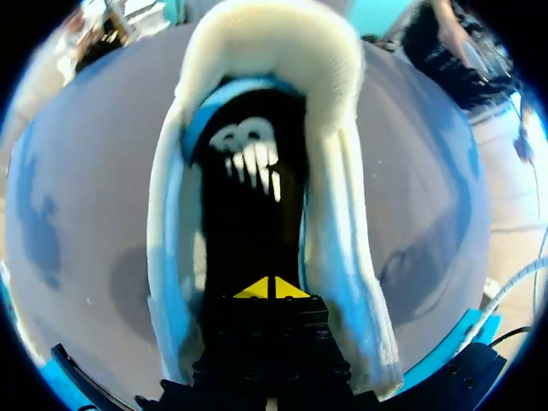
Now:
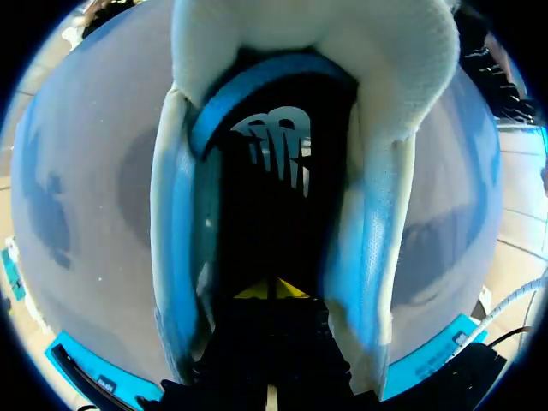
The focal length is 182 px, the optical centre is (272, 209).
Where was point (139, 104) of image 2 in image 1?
[127, 136]
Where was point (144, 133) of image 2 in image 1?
[131, 161]
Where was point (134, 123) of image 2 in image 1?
[122, 152]
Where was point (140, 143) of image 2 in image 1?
[127, 170]
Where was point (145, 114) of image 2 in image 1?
[132, 144]
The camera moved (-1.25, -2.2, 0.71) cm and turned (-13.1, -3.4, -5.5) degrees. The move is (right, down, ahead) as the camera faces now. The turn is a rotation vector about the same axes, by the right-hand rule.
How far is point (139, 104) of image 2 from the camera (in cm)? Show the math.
Same point in image 1: (127, 136)
Lens distortion: too large to triangulate
Depth by eye ~ 10.3 cm
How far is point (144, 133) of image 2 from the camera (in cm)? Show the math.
Same point in image 1: (131, 161)
Lens distortion: too large to triangulate
Depth by eye ~ 10.8 cm
